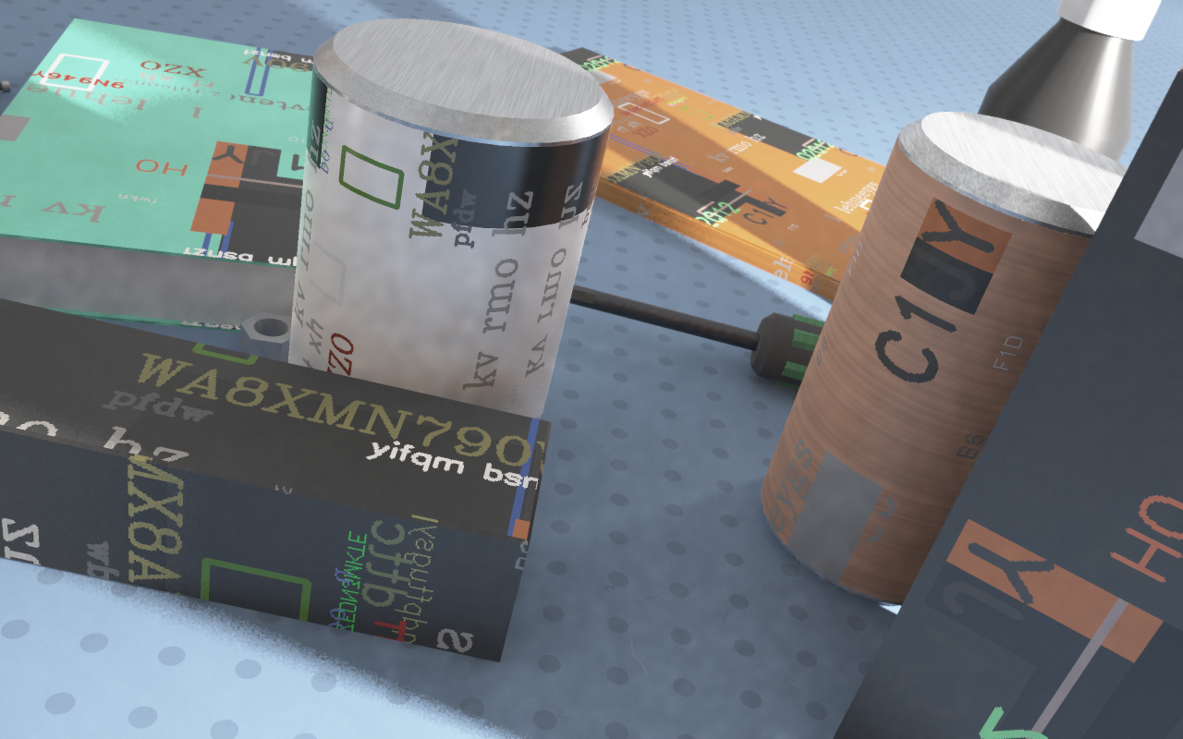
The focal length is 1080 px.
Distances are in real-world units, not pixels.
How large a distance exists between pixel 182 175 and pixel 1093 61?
312 mm

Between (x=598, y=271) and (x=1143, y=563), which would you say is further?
(x=598, y=271)

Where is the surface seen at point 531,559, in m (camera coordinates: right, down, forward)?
(-0.016, 0.050, 0.285)

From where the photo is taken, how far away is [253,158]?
389 mm

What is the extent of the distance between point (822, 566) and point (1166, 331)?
0.453 feet

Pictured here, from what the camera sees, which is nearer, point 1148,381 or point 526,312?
point 1148,381

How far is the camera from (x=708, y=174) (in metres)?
0.52

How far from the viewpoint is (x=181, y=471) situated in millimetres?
229

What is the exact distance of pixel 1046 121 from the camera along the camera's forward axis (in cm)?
37.4

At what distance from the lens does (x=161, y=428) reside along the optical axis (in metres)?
0.24

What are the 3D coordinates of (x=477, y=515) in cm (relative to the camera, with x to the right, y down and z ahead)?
(-2.5, 3.2, 23.6)

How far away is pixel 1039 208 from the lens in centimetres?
23.6

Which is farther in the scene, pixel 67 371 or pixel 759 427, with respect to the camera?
pixel 759 427

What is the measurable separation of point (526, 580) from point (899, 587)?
0.331ft

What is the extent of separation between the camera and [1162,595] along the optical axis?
0.19 m

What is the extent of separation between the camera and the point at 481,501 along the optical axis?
240mm

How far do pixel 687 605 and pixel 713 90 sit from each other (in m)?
0.46
